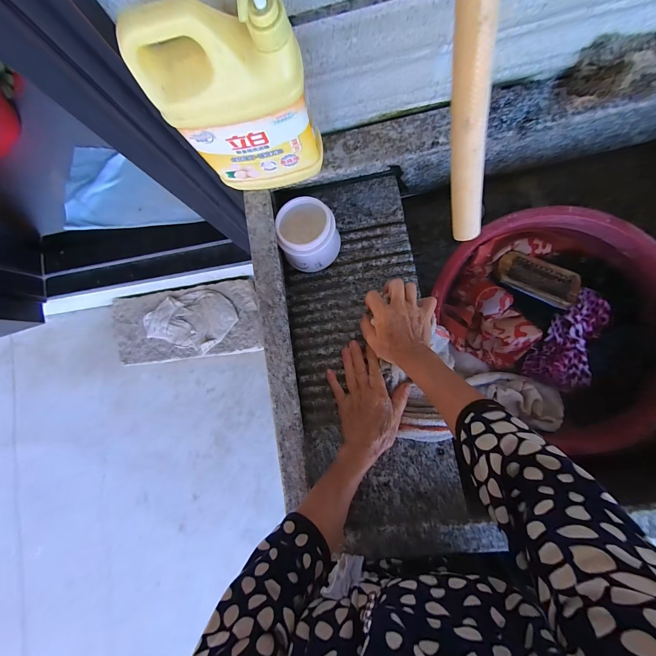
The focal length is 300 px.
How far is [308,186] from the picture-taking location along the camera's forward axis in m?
0.548

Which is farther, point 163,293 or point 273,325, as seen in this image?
point 163,293

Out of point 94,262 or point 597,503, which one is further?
point 94,262

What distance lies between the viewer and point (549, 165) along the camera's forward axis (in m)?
0.613

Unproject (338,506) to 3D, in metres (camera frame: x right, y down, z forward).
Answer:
(0.012, 0.210, 0.352)

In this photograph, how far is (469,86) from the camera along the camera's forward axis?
0.588 ft

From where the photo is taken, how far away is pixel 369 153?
17.14 inches

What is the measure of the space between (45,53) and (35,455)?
1.729 metres

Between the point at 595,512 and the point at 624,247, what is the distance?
1.445 feet

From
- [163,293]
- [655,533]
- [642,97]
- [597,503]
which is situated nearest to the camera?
[597,503]

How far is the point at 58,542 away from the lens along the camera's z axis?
1338 mm

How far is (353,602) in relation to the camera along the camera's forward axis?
26.6cm

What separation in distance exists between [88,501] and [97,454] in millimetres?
202

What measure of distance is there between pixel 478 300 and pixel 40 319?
1381 mm

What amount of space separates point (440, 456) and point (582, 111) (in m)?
0.503

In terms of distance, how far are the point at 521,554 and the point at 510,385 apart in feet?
1.007

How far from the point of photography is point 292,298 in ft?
1.699

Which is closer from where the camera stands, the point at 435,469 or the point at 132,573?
the point at 435,469

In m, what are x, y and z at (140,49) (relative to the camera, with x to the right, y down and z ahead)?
(-0.158, -0.234, 0.252)

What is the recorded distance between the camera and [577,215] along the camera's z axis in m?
0.461

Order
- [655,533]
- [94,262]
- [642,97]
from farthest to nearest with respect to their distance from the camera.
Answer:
[94,262] → [642,97] → [655,533]

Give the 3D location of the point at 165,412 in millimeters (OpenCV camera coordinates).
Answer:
(-679, 352, 1248)

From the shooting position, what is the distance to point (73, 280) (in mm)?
1059
